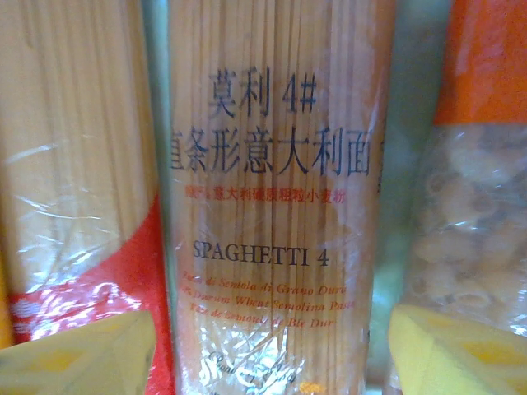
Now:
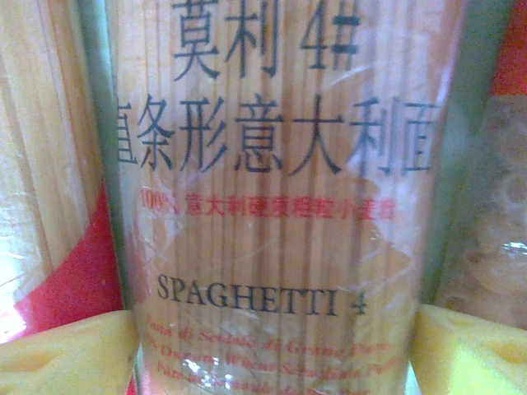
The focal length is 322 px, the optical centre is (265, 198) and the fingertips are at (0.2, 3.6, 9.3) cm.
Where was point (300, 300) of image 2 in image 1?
[285, 255]
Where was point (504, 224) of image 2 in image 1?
[436, 212]
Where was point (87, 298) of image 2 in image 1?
[144, 264]
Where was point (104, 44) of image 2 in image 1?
[166, 97]
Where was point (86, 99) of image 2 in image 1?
[151, 130]
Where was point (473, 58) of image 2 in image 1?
[416, 105]
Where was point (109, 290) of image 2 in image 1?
[158, 260]
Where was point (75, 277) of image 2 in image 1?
[138, 249]
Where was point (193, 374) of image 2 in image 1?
[215, 310]
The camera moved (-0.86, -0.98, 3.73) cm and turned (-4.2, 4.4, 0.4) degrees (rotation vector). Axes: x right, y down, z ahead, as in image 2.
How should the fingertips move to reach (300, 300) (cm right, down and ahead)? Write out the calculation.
In image 1: (285, 255)
Lens distortion: small
With the camera's turn undone = (285, 255) rotated by (4.2, -4.4, -0.4) degrees = (260, 231)
Parallax in y = 231 - 300 = -69 px
Pixels from centre = 231 - 198 = 33 px
Depth = (focal length * move down - pixels from centre * move ahead) / parallax = (322 * (-0.98) - 33 * 3.73) / (-69) = (-315.56 - 123.09) / (-69) = -438.65 / (-69) = 6.4 cm
Right of the camera = (x - centre x) * depth / focal length = (300 - 265) * 6.4 / 322 = 0.7 cm
Down from the camera = (y - centre y) * depth / focal length = (300 - 198) * 6.4 / 322 = 2.0 cm
From the fingertips = (right, down, depth) - fingertips = (0.7, 2.0, 6.4) - (0.2, 3.6, 9.3) = (0.5, -1.6, -2.9) cm
Between the fingers? no
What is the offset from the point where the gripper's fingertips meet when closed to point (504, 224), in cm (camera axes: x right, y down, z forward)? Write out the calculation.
In image 1: (436, 212)
Lens distortion: small
With the camera's turn undone = (436, 212) rotated by (4.2, -4.4, -0.4) degrees = (405, 187)
Parallax in x = 405 - 504 = -99 px
Pixels from centre = 405 - 265 = 140 px
Depth = (focal length * move right - pixels from centre * move ahead) / parallax = (322 * (-0.86) - 140 * 3.73) / (-99) = (-276.92 - 522.2) / (-99) = -799.12 / (-99) = 8.1 cm
Right of the camera = (x - centre x) * depth / focal length = (504 - 265) * 8.1 / 322 = 6.0 cm
Down from the camera = (y - centre y) * depth / focal length = (224 - 198) * 8.1 / 322 = 0.7 cm
From the fingertips = (right, down, depth) - fingertips = (6.0, 0.7, 8.1) - (0.2, 3.6, 9.3) = (5.8, -2.9, -1.2) cm
Between the fingers? no
